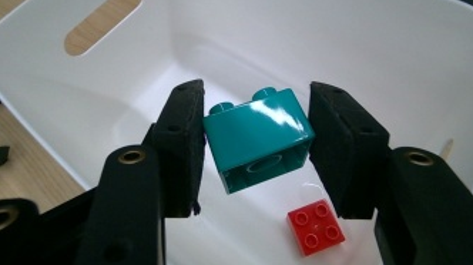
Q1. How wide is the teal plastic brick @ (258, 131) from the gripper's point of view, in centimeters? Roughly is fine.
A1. 3 cm

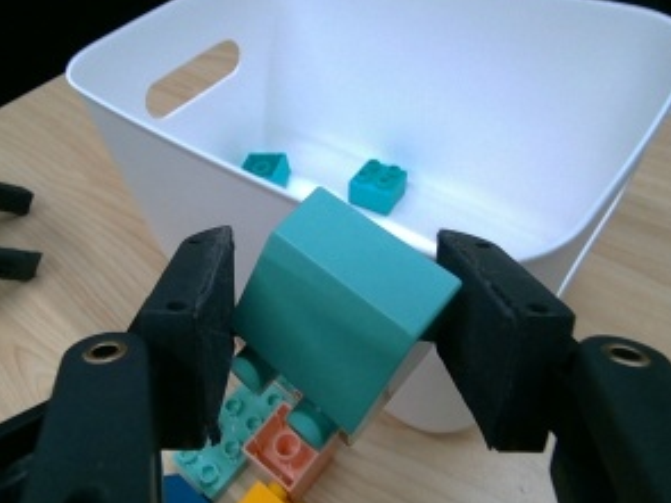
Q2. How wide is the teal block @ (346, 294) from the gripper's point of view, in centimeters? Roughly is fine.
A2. 3 cm

